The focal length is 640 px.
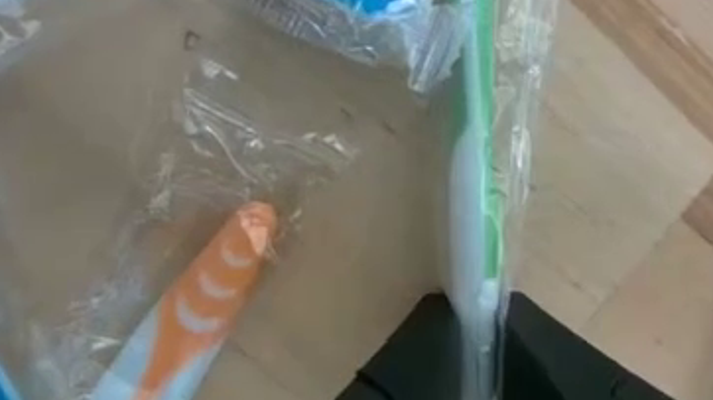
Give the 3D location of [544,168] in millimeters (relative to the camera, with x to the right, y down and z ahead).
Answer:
(32, -5, 105)

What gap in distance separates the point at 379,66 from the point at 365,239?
0.028 m

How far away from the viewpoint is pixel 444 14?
9.9 cm

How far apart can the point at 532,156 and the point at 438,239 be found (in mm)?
21

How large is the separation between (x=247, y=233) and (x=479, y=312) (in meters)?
0.040

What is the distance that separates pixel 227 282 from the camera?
0.103m

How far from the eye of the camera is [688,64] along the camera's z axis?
10.4cm

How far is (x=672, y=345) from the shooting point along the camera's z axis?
0.110m

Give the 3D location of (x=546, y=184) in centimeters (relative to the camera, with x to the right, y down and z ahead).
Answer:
(3.2, -0.3, 10.5)

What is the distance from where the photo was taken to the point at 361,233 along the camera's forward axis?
4.12 inches

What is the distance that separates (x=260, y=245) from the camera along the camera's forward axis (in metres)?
0.103

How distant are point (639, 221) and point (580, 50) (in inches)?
1.23

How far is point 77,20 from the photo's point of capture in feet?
0.320

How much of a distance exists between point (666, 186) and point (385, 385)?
0.216 feet

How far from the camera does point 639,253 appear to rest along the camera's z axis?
4.24 inches

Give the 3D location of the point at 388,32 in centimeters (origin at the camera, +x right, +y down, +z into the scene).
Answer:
(0.5, -2.5, 9.9)

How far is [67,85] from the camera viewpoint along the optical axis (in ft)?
0.325

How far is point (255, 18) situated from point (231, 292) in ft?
0.138
